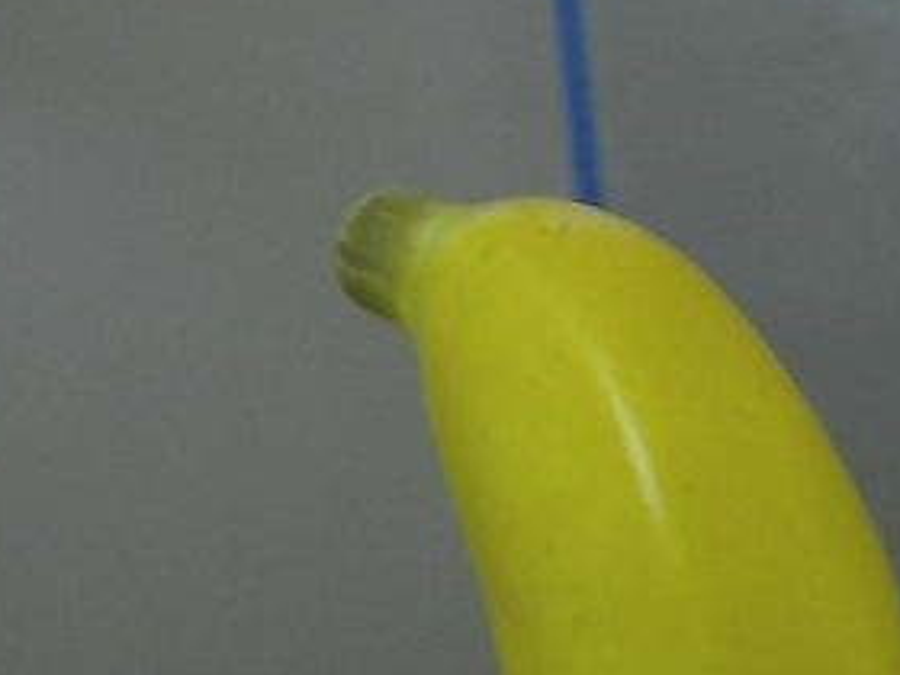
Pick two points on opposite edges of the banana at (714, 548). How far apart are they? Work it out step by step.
Actual size ≈ 3.9 cm
Endpoints: (492, 621), (859, 502)
Size in pixels = √((859 - 492)² + (621 - 502)²) = 386 px
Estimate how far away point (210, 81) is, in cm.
56.1
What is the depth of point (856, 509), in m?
0.149
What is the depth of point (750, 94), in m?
0.502
